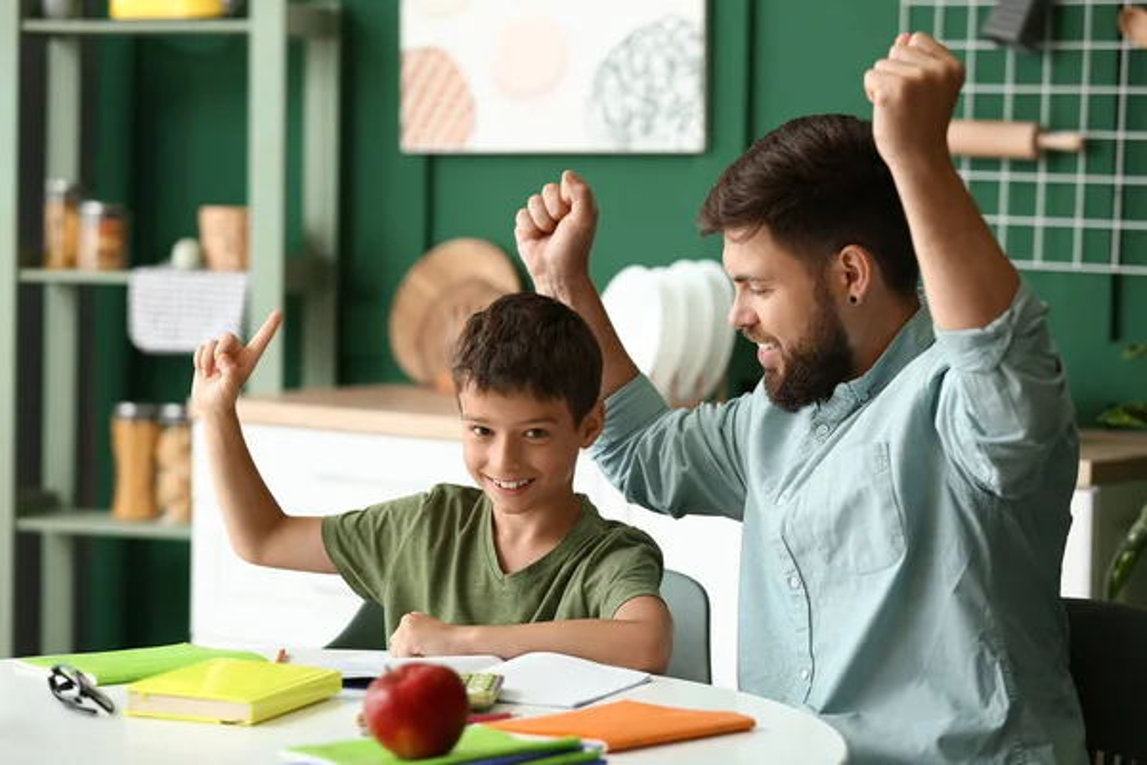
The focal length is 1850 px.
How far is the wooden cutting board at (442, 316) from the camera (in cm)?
382.6
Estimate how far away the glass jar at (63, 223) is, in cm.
392.2
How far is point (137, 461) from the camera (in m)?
3.878
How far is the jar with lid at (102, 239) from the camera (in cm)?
390.4
